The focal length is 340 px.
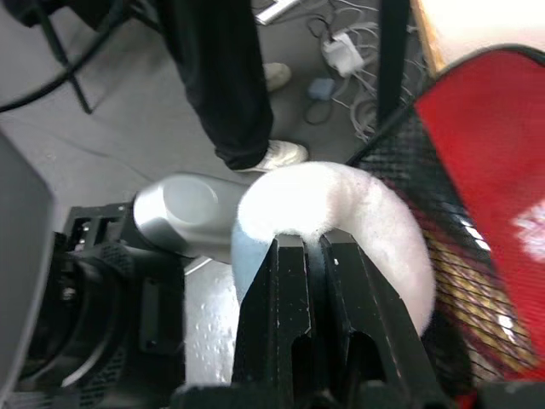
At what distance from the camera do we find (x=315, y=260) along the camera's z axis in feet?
0.30

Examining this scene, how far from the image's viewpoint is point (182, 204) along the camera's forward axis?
1.053 ft

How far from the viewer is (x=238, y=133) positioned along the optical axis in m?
0.80

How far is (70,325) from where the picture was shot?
20.2 cm

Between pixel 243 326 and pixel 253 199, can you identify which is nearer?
pixel 243 326

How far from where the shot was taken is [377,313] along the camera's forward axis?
0.214ft

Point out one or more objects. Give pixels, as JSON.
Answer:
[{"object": "black mesh", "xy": [477, 297]}]

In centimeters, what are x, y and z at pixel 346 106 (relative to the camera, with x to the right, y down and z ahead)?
(22.6, -28.5, 100.2)

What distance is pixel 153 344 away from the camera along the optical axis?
0.24m

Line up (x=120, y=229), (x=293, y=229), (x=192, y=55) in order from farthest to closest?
1. (x=192, y=55)
2. (x=120, y=229)
3. (x=293, y=229)

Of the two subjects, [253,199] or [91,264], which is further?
[91,264]

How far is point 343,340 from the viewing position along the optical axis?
0.208ft

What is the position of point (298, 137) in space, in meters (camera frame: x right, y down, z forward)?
(0.084, -0.195, 1.009)

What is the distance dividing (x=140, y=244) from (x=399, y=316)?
28.4 centimetres

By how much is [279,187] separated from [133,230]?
0.24 meters

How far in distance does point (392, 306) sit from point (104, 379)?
0.734 ft

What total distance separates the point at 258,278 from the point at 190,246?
26.5 cm

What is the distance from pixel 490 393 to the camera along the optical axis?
0.05m
